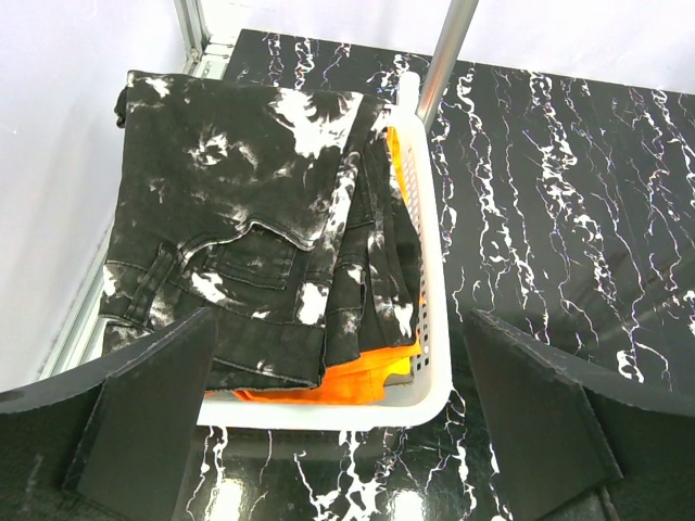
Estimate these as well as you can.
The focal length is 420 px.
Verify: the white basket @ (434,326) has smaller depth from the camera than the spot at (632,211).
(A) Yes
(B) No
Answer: A
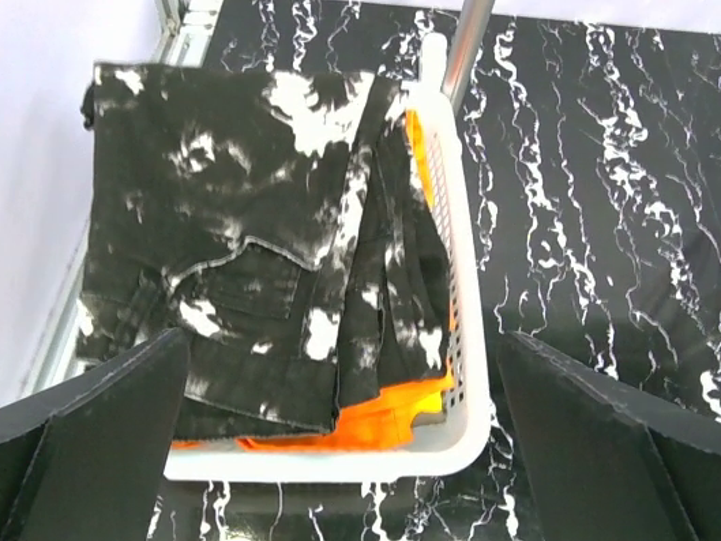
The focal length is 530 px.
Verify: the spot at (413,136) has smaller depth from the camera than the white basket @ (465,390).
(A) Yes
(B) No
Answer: B
